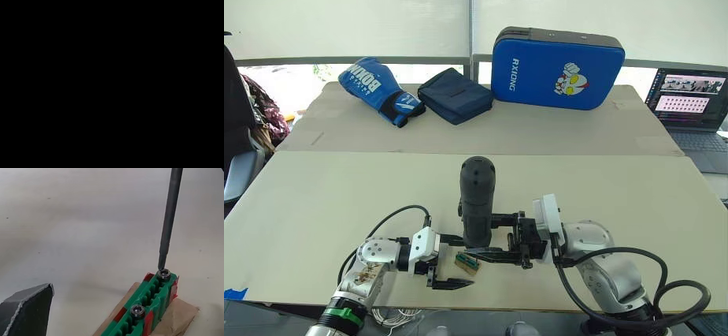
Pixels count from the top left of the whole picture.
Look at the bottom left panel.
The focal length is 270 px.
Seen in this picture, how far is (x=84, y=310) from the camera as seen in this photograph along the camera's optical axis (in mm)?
106

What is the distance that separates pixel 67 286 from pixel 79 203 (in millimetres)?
74

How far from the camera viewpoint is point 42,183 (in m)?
0.199

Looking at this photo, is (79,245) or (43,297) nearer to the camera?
(43,297)

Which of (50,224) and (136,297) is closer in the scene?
(136,297)

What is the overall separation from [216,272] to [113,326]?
0.198 feet

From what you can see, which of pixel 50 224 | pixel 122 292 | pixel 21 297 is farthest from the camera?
pixel 50 224

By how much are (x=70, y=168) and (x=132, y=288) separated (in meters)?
0.141

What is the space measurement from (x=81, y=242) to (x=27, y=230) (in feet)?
0.110

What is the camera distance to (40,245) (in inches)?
5.50

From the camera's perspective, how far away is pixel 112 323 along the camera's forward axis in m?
0.091

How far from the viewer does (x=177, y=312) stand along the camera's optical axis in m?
0.104

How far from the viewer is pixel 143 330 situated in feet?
0.292

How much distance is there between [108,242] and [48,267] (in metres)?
0.034

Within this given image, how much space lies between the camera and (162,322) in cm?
10.1

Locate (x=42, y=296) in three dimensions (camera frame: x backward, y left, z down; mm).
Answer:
(-92, 24, 15)

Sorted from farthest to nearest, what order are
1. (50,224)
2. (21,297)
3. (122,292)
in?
(50,224) > (122,292) > (21,297)

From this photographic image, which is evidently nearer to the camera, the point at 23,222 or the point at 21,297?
the point at 21,297

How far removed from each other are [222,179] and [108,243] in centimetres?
12.2

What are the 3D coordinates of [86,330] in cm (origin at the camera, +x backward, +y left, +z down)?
(-9.9, 1.0, 2.9)

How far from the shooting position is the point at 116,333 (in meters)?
0.085

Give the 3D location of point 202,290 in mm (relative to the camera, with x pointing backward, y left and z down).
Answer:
(-113, -40, 17)

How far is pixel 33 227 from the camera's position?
153 mm
